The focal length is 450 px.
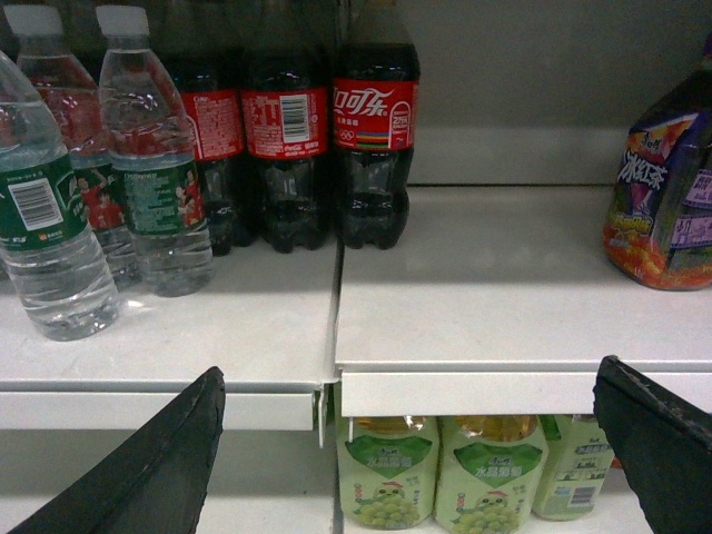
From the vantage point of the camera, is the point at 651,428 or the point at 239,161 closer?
the point at 651,428

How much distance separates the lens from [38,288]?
12.20 inches

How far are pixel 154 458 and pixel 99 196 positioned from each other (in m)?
0.35

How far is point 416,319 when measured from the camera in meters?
0.35

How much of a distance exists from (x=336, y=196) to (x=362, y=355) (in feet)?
0.63

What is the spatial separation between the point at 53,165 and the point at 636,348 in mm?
420

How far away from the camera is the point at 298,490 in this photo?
0.51 metres

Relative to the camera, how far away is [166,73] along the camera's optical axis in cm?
33.2

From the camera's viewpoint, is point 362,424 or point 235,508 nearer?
point 362,424

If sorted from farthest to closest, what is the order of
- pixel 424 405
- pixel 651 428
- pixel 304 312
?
pixel 304 312 → pixel 424 405 → pixel 651 428

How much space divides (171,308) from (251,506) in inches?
10.13

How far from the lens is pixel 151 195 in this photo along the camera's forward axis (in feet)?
1.12

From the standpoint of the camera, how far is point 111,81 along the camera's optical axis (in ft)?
1.03

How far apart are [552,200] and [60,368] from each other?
1.777 ft

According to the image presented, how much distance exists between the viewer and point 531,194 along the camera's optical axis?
578mm

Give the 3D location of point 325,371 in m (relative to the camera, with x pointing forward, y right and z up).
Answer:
(0.316, -0.027, -0.068)

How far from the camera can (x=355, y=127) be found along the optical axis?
1.281 ft

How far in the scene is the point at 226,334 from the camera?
350mm

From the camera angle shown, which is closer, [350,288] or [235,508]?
[350,288]

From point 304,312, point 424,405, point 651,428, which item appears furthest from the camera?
point 304,312

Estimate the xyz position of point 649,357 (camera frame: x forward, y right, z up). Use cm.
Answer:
(31.1, 20.1, -5.8)

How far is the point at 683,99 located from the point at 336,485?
1.632 ft

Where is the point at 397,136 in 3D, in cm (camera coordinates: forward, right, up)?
(39.6, 3.0, 12.5)
